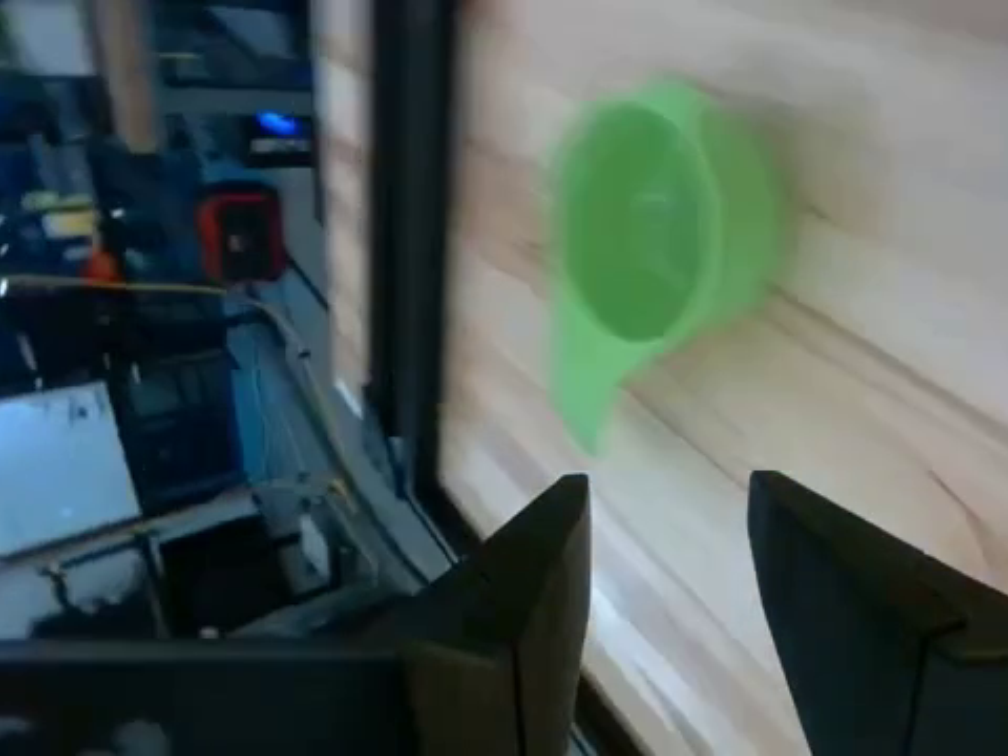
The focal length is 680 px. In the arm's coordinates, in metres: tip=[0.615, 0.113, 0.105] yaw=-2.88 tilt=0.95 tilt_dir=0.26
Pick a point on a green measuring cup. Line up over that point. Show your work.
Green measuring cup: pixel (668, 192)
Going straight down, the gripper lands at: (985, 378)
Offset right in the image ~ -0.107 m
Offset up in the image ~ 0.038 m
Image right, in the arm's axes = (cos(yaw), sin(yaw)) = (cos(-2.88), sin(-2.88)) = (-0.966, -0.259)
Image up, in the arm's axes = (-sin(yaw), cos(yaw)) = (0.259, -0.966)
Move = offset right * image right + offset up * image up = -0.107 * (-0.966, -0.259) + 0.038 * (0.259, -0.966) = (0.113, -0.009) m
Goal = tip + move = (0.615, 0.113) + (0.113, -0.009) = (0.728, 0.104) m
Distance to move = sqrt(0.113**2 + (-0.009)**2) = 0.113 m
Lined up before the move (within 0.02 m)? 0.113 >= 0.02, so no
